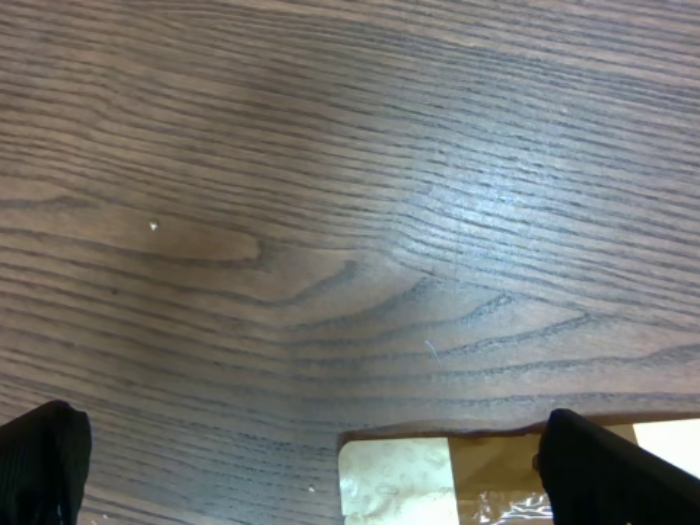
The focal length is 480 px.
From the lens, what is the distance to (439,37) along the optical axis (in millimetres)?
184

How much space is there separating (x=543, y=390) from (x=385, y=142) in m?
0.117

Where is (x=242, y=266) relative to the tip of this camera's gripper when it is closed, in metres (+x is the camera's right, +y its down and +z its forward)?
(-0.034, -0.032, 0.095)

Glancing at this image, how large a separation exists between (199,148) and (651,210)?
0.582 feet

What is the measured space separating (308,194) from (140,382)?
0.348ft

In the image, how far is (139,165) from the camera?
0.186 meters

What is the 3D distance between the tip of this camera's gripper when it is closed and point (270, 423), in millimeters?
109

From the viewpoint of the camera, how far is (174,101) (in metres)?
0.184

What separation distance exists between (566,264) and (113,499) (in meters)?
0.214

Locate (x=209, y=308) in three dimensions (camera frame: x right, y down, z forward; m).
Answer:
(-0.058, 0.019, 0.191)

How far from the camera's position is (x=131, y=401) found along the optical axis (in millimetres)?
194

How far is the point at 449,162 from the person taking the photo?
18.8 centimetres

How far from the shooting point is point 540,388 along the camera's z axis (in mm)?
196

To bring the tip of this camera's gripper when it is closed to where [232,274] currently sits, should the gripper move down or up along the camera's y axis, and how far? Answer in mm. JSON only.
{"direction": "up", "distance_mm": 29}

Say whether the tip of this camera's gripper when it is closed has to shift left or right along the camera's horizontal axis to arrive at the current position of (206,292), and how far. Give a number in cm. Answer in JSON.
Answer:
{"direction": "left", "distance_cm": 5.0}

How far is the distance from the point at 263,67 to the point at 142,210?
7.5cm

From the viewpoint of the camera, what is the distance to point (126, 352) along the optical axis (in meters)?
0.192

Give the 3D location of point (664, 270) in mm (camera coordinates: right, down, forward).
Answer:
(121, 3, 192)

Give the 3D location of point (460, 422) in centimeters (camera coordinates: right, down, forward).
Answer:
(4.4, 6.5, 19.7)

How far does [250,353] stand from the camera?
19.3 centimetres

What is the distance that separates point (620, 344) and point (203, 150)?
18.2cm

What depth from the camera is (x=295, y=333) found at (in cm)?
19.3
